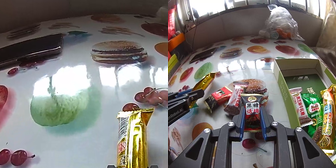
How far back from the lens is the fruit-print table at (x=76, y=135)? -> roughly 168 millimeters
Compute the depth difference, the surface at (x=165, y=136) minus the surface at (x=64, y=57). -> roughly -133 millimeters
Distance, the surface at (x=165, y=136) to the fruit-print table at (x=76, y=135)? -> roughly 91 millimeters
